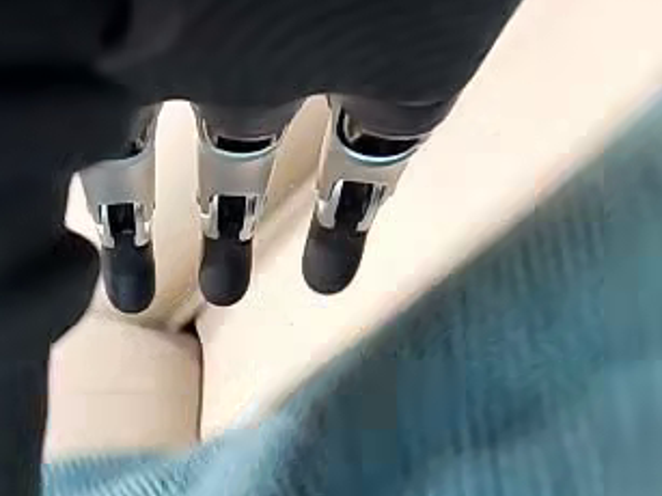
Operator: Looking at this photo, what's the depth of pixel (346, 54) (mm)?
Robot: 78 mm
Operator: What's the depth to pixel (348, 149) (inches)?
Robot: 5.5 in
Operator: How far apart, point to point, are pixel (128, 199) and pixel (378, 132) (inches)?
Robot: 2.2 in
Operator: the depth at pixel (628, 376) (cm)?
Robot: 12.4 cm
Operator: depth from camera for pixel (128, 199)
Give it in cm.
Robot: 14.6 cm
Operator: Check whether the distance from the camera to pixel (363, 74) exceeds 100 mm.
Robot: Nope
